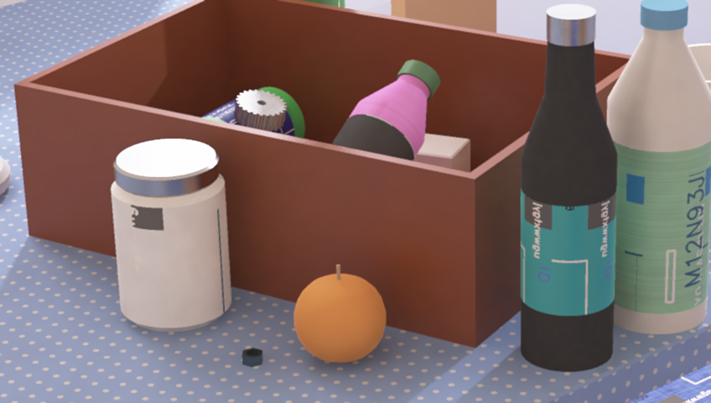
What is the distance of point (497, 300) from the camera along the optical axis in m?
1.361

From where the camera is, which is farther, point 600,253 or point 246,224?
point 246,224

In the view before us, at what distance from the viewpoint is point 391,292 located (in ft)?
4.486

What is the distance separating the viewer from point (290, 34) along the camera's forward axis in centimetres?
165.7

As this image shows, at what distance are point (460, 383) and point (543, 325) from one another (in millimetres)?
64

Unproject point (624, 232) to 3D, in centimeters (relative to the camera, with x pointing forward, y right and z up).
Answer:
(134.0, 17.5, -2.1)

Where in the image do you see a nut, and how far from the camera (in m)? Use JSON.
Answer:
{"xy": [252, 357], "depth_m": 1.329}

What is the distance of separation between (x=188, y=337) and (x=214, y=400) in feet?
0.299

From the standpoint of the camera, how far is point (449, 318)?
134.9 centimetres

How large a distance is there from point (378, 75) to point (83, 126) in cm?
27.0

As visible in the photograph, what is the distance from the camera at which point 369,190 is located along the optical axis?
134.7 cm

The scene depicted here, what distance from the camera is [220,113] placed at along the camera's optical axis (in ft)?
5.173

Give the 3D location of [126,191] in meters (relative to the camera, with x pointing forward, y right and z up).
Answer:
(1.352, -0.151, 0.006)

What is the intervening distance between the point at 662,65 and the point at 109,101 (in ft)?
1.302

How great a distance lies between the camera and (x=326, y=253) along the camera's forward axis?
4.545ft

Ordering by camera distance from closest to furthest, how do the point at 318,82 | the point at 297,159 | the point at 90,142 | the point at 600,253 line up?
the point at 600,253 → the point at 297,159 → the point at 90,142 → the point at 318,82

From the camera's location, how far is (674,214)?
4.342ft

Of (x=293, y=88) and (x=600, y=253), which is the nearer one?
(x=600, y=253)
